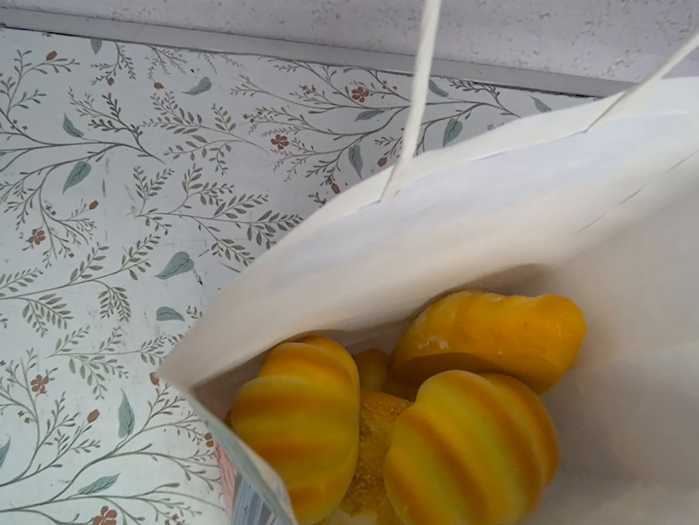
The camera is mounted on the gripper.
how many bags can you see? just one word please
one

For pixel x=637, y=224 and pixel x=614, y=150, which is farther from the camera? Answer in a sentence.
Comparing how far pixel x=637, y=224 and pixel x=614, y=150 are from the camera, the farther is pixel x=637, y=224.

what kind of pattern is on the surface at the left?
leafy sprigs and small reddish flowers

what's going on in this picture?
an open white paper bag with some yellow-orange, bread-like items inside sits on a surface with a leafy floral print.

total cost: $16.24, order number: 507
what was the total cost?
$16.24

camera to pixel x=316, y=382 distance pls
Give it in cm. Answer in a sentence.
Seen from the camera, pixel x=316, y=382 lies at a depth of 20.6 cm.

Camera-to-bag seen at x=603, y=229 range? Give it in cm. Answer in a sentence.
The range from the camera to the bag seen at x=603, y=229 is 20.7 cm.

